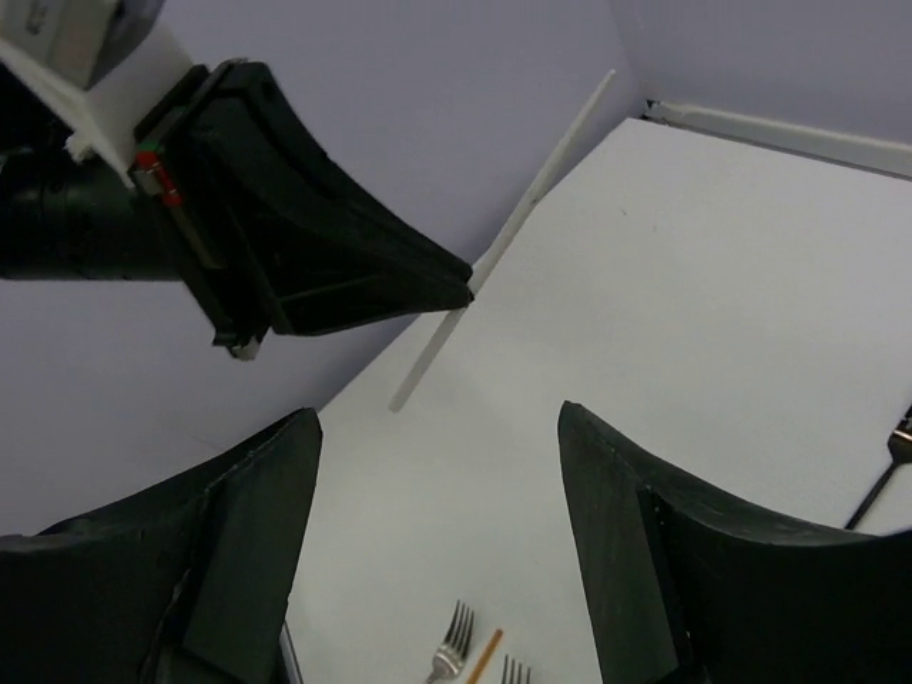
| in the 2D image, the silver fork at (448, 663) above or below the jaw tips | below |
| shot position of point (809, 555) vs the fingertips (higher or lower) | lower |
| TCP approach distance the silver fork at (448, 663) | 10 millimetres |
